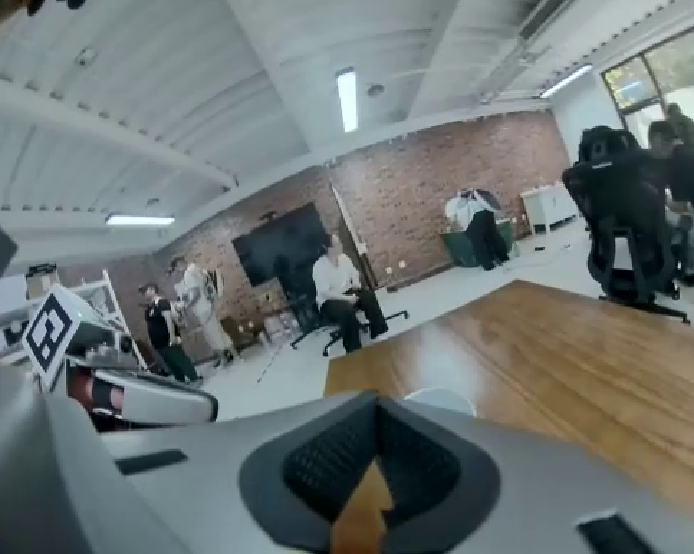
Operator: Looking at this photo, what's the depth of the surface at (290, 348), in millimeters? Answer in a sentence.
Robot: The surface at (290, 348) appears at a camera distance of 3013 millimeters.
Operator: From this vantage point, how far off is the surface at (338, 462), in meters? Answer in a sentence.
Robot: The surface at (338, 462) is at a depth of 0.072 meters.
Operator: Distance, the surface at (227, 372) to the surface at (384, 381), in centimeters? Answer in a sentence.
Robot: The distance of the surface at (227, 372) from the surface at (384, 381) is about 348.2 centimeters.
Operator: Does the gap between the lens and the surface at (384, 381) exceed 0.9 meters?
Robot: no
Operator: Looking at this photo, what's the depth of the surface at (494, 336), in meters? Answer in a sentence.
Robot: Measured from the camera, the surface at (494, 336) is 0.354 meters away.
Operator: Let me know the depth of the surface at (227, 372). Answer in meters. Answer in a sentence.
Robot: Looking through the camera, the surface at (227, 372) is about 3.020 meters away.
